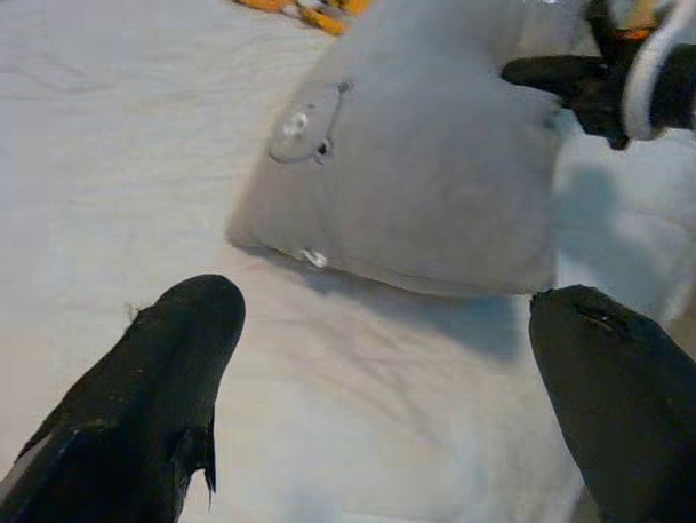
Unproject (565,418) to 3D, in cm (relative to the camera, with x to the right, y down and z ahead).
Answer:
(4.0, 2.9, 8.6)

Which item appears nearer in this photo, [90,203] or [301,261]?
[301,261]

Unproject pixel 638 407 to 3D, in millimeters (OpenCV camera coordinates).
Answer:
(42, 21, 68)

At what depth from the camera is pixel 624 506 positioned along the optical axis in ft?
0.23

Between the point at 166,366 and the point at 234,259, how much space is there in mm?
366

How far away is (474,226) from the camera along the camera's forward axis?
0.983ft

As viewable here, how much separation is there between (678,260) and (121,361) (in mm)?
519

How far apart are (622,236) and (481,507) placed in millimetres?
276

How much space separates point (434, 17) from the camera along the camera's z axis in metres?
0.39

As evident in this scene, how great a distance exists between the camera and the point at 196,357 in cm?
7.6

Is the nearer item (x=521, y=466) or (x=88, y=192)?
(x=521, y=466)

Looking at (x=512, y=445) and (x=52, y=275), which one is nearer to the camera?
(x=512, y=445)

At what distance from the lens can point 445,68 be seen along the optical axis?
1.129 ft

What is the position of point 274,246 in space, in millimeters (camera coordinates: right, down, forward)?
(-62, -12, 397)

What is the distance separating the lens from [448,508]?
30.5 cm

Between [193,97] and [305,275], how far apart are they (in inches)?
13.45

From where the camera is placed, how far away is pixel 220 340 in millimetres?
88

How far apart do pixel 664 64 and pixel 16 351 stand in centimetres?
50.9

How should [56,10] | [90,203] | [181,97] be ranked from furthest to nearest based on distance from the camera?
[56,10] → [181,97] → [90,203]

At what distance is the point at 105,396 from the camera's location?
0.200 ft

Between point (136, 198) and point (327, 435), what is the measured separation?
0.33m

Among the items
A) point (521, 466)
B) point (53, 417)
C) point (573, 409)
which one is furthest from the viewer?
point (521, 466)

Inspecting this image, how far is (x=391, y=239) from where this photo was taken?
325 millimetres
